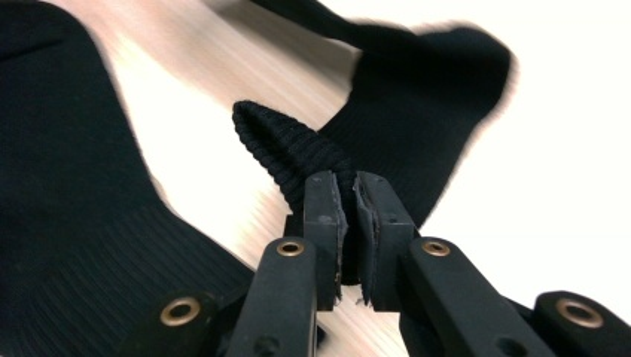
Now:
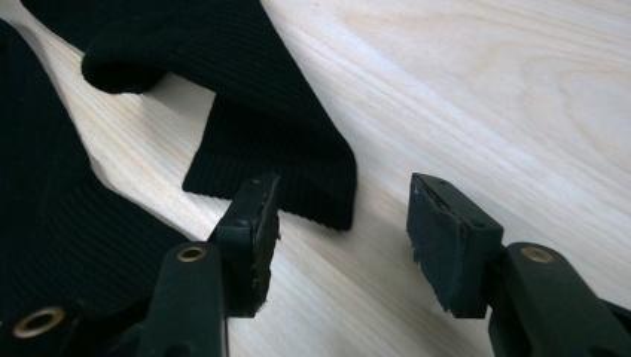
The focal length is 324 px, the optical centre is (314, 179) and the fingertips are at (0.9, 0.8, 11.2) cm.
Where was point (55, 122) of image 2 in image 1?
[115, 131]
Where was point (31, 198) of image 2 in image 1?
[73, 206]
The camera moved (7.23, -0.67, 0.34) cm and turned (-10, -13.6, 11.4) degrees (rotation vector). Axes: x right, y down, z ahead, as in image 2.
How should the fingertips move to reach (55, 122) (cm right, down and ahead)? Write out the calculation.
In image 1: (115, 131)
Lens distortion: small
Corrected for the turn = (115, 131) rotated by (10, 13.6, -11.4) degrees = (194, 110)
Shift in x = 194 − 55 = 139 px
Pixels from centre = 194 − 314 = -120 px
Depth = (focal length × move right − pixels from centre × move ahead) / shift = (324 × 7.23 − (-120) × 0.34) / 139 = (2342.52 − (-40.8)) / 139 = 2383.32 / 139 = 17.1 cm
Right of the camera = (x − centre x) × depth / focal length = (55 − 314) × 17.1 / 324 = -13.7 cm
Down from the camera = (y − centre y) × depth / focal length = (122 − 179) × 17.1 / 324 = -3.0 cm
From the fingertips = (right, down, depth) − fingertips = (-13.7, -3.0, 17.1) − (0.9, 0.8, 11.2) = (-14.6, -3.8, 5.9) cm
Would the fingertips close on that exact spot? no
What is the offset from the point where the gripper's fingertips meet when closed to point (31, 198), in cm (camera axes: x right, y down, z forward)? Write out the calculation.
In image 1: (73, 206)
Lens distortion: small
Corrected for the turn = (73, 206) rotated by (10, 13.6, -11.4) degrees = (181, 183)
Shift in x = 181 − 31 = 150 px
Pixels from centre = 181 − 314 = -133 px
Depth = (focal length × move right − pixels from centre × move ahead) / shift = (324 × 7.23 − (-133) × 0.34) / 150 = (2342.52 − (-45.22)) / 150 = 2387.74 / 150 = 15.9 cm
Right of the camera = (x − centre x) × depth / focal length = (31 − 314) × 15.9 / 324 = -13.9 cm
Down from the camera = (y − centre y) × depth / focal length = (198 − 179) × 15.9 / 324 = 0.9 cm
From the fingertips = (right, down, depth) − fingertips = (-13.9, 0.9, 15.9) − (0.9, 0.8, 11.2) = (-14.8, 0.1, 4.7) cm
Would the fingertips close on that exact spot? no
